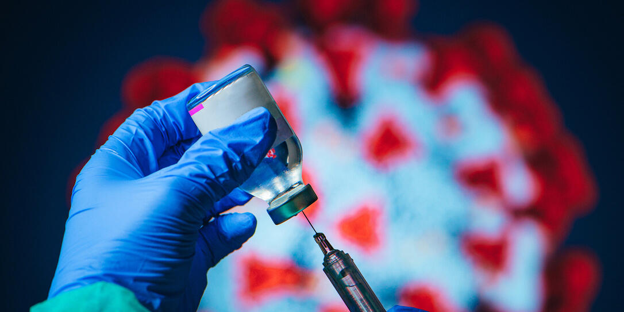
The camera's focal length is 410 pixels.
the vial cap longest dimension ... 0.8 in.
